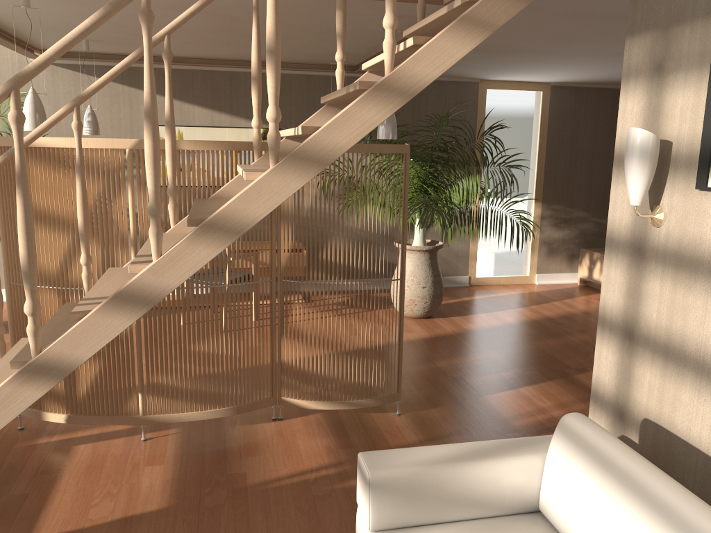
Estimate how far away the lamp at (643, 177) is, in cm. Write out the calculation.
Edges: (643, 129), (651, 224)
True size ≈ 34.1 cm
Size in the image = sqrt((651 - 643)^2 + (224 - 129)^2) = 95 px
Focal length ≈ 620 px
Depth = focal length * true size / size in the image = 620 * 34.1 / 95 = 222.5 cm
